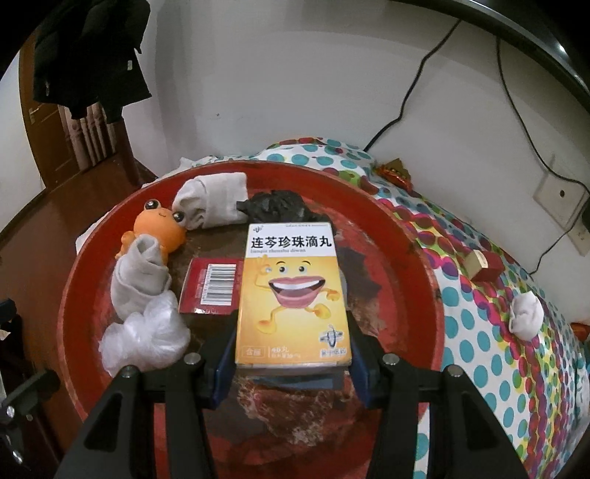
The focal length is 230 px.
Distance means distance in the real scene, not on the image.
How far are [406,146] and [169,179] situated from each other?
355 mm

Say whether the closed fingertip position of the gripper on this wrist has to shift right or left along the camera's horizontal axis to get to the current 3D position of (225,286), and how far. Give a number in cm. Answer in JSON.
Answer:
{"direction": "left", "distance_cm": 4.2}

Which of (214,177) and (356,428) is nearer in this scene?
(356,428)

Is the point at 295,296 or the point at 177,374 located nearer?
the point at 177,374

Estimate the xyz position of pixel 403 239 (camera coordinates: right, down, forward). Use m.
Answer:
(0.110, -0.015, 0.202)

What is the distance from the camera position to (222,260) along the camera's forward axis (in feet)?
0.499

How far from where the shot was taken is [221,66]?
0.429m

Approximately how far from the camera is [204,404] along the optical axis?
0.063 metres

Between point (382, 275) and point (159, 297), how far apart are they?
0.649ft

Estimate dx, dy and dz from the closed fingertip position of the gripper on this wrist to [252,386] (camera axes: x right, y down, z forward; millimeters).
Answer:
(-28, 56, 9)

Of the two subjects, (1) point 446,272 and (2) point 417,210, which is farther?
(2) point 417,210

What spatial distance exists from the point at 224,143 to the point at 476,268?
685 mm

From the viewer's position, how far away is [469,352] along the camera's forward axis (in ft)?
0.520

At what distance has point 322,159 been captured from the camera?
12.35 inches

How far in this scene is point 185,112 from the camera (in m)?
0.647

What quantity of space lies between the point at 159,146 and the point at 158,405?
4.081 ft

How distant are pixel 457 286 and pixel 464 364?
0.091 metres

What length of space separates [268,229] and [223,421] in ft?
0.439

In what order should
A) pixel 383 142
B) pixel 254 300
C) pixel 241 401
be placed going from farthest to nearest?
pixel 383 142 → pixel 241 401 → pixel 254 300

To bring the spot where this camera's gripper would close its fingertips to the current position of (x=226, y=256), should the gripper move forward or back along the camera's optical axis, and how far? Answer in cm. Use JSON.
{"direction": "forward", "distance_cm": 8.3}

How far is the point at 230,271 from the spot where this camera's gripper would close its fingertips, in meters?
0.051

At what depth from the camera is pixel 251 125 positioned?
0.501 m

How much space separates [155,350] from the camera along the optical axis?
0.116 meters

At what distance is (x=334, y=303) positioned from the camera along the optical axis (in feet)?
0.347

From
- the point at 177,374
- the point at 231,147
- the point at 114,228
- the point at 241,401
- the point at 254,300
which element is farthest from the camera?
the point at 231,147

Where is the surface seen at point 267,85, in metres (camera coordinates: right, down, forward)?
(-0.052, -0.375, 0.398)

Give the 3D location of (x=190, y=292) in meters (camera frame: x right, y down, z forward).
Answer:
(-0.064, 0.024, 0.134)
